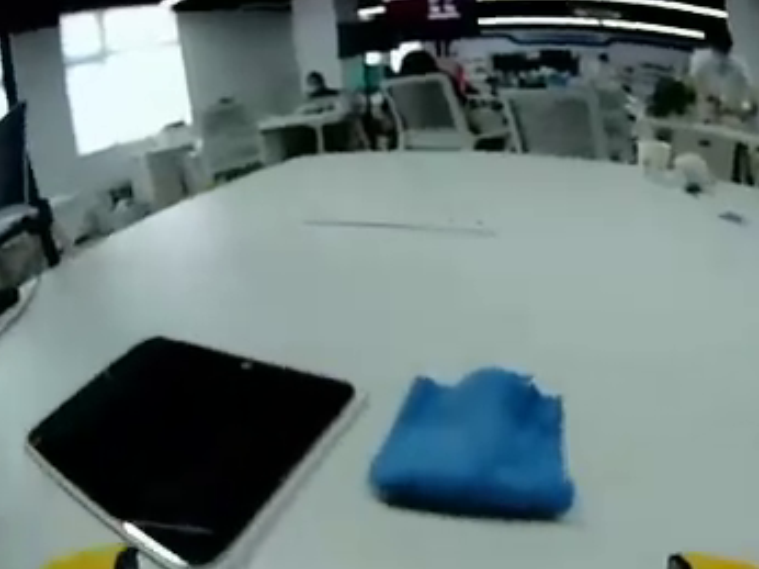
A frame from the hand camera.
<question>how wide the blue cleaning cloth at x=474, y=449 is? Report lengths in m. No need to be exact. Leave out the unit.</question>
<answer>0.09</answer>
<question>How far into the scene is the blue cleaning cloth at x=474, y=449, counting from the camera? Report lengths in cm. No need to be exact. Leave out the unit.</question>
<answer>22</answer>
